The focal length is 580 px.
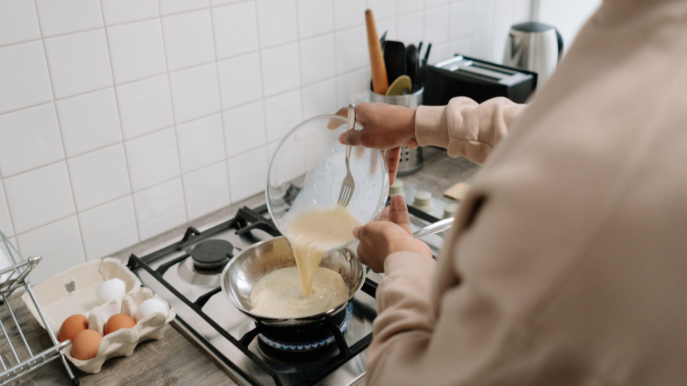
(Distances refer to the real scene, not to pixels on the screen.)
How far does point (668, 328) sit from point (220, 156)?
3.51 feet

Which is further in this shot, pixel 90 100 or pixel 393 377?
pixel 90 100

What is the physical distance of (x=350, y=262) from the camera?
3.59 ft

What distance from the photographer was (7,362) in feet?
3.10

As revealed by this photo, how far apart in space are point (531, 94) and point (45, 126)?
3.97ft

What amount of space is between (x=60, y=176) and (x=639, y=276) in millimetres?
1019

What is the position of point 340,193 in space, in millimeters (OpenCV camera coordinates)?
(-6, 0, 945)

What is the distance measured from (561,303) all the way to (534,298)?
2 centimetres

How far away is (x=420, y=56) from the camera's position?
1.72m

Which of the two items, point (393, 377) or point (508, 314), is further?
point (393, 377)

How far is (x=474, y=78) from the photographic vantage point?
5.18 feet

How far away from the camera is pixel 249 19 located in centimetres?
128

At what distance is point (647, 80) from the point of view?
388 mm

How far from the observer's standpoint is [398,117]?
3.29 feet

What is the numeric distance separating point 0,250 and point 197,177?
1.45 feet

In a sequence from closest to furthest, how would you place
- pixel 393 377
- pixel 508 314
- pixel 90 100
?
1. pixel 508 314
2. pixel 393 377
3. pixel 90 100

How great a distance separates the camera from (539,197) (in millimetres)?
394

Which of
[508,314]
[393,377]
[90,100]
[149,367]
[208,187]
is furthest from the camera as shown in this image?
[208,187]

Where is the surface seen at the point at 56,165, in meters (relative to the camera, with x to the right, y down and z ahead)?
(-0.54, -0.05, 1.09)

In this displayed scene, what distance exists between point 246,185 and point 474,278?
42.0 inches

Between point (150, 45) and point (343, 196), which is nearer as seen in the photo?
point (343, 196)

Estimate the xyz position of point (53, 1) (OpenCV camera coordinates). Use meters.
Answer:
(-0.50, -0.33, 1.00)

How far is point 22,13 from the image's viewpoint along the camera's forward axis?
3.18ft
